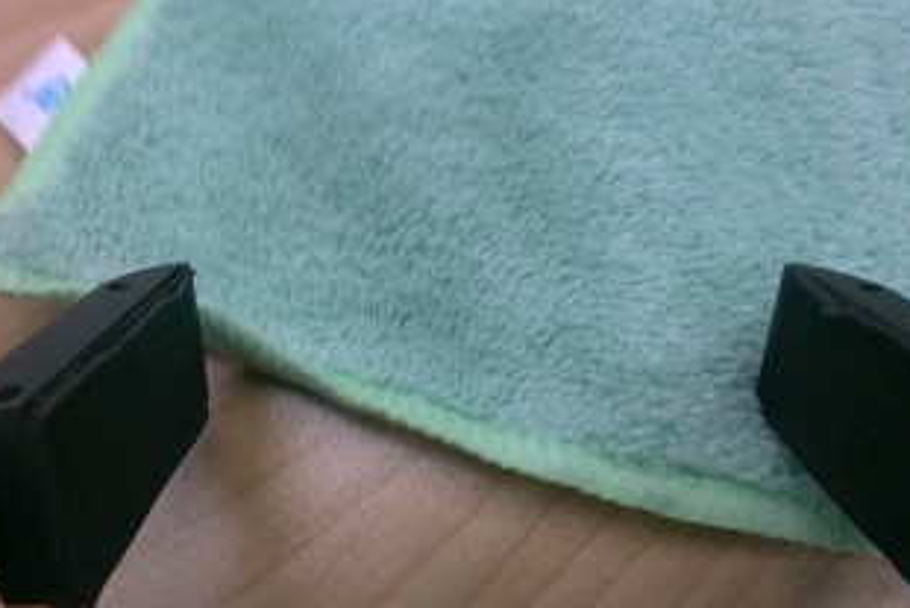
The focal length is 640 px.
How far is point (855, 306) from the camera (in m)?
0.076
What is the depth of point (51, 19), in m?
0.137
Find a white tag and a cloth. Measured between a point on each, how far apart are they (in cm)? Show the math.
White tag: pixel (39, 89), depth ≈ 13.0 cm
Cloth: pixel (556, 171), depth ≈ 10.4 cm
Offset across the image ≈ 10.4 cm
Depth offset = 13.0 − 10.4 = 2.6 cm
Total distance = √(offset across the image² + depth offset²) = √(10.4² + 2.6²) = 10.7 cm
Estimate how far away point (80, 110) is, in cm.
10.9
